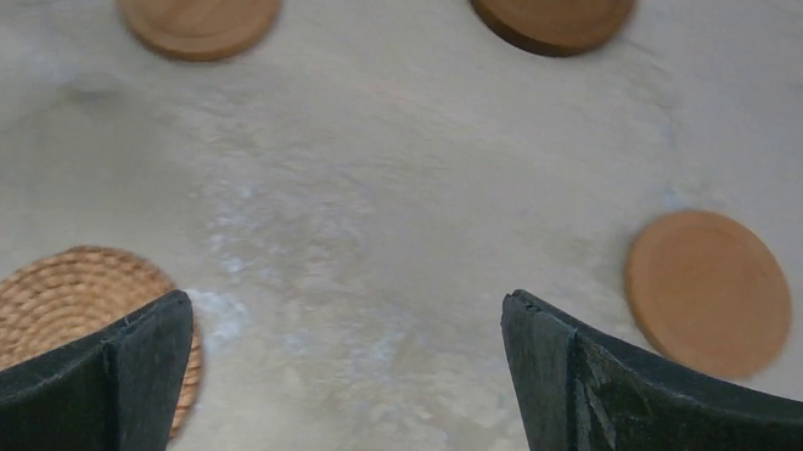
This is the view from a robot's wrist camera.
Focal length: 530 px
Q: How far should the end effector advance along its axis to be level with the wicker coaster at 69,311? Give it in m.
A: Approx. 0.045 m
Q: need to line the fingers up with the wicker coaster at 69,311, which way, left or right?
A: Left
